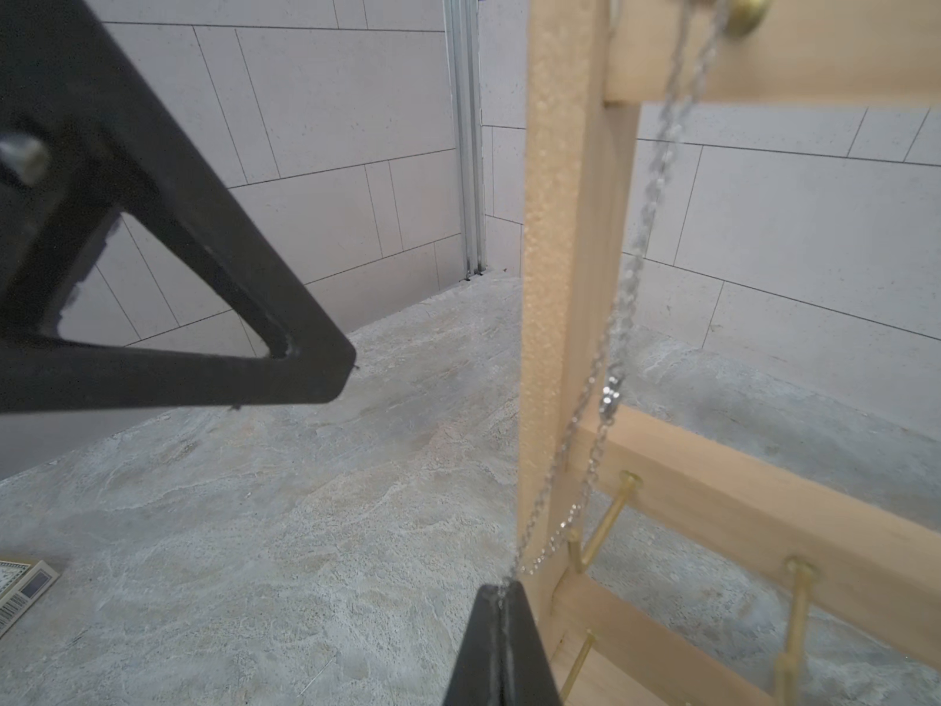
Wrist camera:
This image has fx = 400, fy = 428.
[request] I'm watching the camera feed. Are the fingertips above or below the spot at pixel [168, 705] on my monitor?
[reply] Above.
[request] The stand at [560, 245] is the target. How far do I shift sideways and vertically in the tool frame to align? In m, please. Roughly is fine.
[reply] Right 0.01 m / up 0.07 m.
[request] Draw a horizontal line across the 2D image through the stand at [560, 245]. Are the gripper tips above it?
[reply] No.
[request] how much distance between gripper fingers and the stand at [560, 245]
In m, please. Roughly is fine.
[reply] Approximately 0.08 m.
